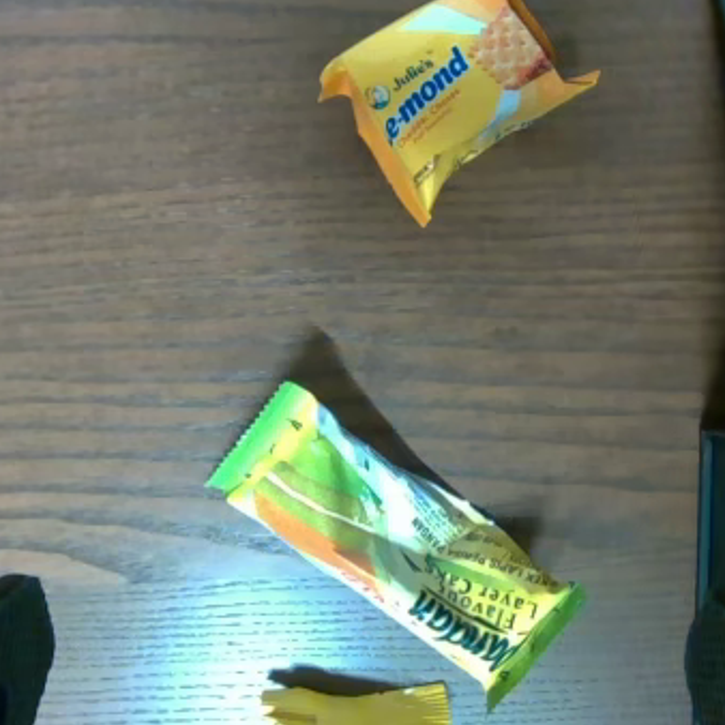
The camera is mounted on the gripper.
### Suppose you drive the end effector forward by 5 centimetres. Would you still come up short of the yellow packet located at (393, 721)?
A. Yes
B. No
A

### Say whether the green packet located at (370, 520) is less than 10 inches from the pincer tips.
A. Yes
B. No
A

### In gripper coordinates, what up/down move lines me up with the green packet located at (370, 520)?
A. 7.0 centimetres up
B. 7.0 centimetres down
B

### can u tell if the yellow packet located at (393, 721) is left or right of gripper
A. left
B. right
B

